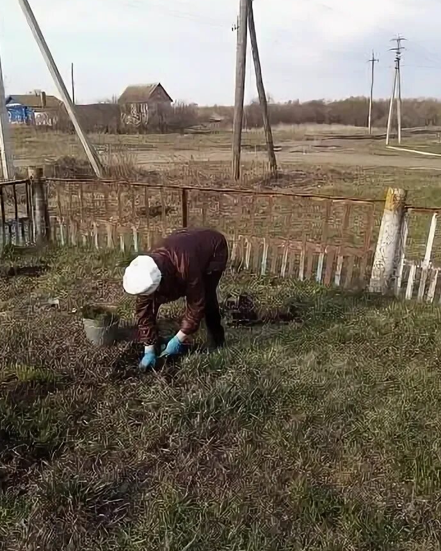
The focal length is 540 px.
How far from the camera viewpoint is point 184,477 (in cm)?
274

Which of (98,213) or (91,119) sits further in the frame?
(91,119)

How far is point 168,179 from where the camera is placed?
1331cm

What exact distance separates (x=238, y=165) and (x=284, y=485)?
397 inches

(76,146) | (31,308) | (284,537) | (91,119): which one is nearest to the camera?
(284,537)

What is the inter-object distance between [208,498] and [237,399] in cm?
83

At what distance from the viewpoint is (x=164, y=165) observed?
1616 cm

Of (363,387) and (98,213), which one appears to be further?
(98,213)

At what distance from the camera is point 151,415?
10.5 ft

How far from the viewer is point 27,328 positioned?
4.36m

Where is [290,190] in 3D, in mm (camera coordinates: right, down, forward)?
(1772, -2153, 13534)

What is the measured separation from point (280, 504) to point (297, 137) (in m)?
28.6

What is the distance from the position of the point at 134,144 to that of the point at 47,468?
17.9 metres

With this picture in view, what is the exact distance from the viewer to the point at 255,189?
12.8 m

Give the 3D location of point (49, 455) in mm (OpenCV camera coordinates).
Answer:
(-921, 971, 2889)

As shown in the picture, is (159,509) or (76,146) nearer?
(159,509)

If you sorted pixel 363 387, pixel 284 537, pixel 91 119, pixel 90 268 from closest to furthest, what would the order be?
pixel 284 537, pixel 363 387, pixel 90 268, pixel 91 119

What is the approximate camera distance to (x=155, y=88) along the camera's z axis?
84.6ft

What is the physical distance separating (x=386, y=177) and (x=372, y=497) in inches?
595

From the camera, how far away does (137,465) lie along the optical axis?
283 centimetres

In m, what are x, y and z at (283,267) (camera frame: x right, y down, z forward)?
(0.68, -0.09, 5.87)

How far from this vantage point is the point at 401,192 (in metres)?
5.23

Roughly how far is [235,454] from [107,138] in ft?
58.4
